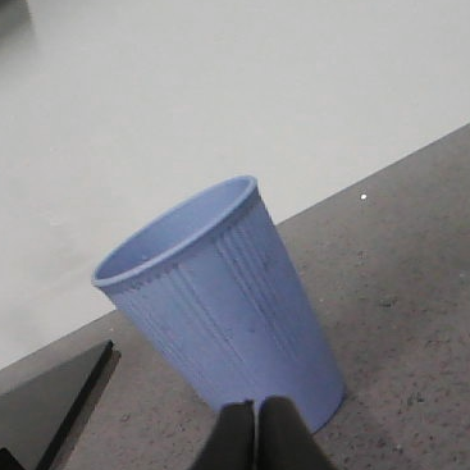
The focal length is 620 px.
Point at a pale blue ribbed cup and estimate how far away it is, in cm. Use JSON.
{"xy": [205, 279], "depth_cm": 23.6}
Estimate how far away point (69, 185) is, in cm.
58.9
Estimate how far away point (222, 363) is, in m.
0.25
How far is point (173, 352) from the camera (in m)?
0.26
